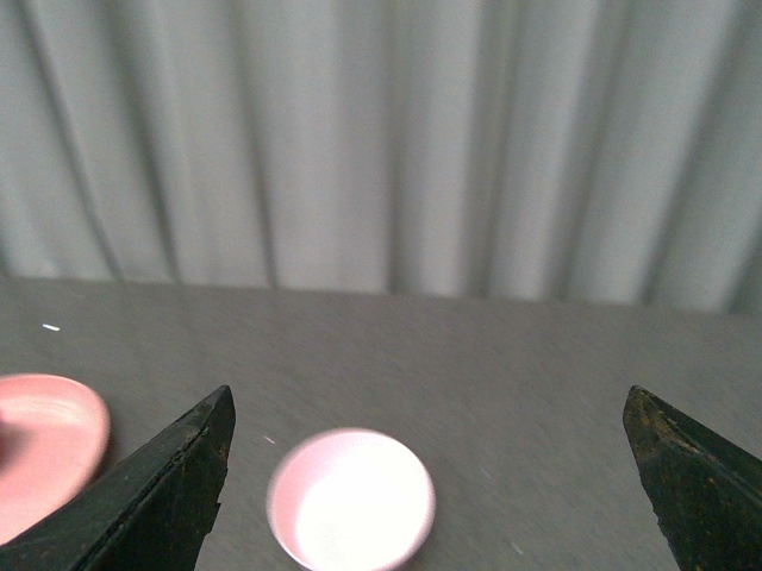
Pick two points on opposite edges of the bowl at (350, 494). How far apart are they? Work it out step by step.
True span ≈ 12.8 cm
Edges: (267, 499), (435, 499)
Span in the image = 435 − 267 = 168 px
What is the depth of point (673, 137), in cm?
56.8
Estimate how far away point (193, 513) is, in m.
0.08
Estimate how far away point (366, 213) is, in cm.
62.6
